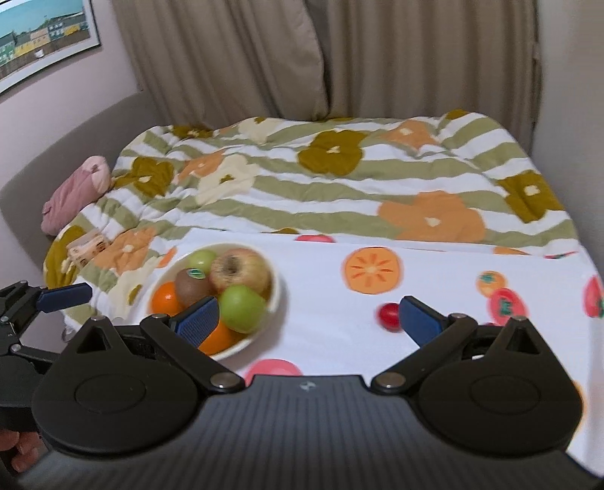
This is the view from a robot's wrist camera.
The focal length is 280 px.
farther target (the spot at pixel x=426, y=61, the cherry tomato located at x=389, y=317): the spot at pixel x=426, y=61
dist the cherry tomato located at x=389, y=317 to the bowl located at x=278, y=292: 133 mm
the bowl located at x=278, y=292 depth: 330 mm
the spot at pixel x=307, y=143 depth from viewpoint: 1077 mm
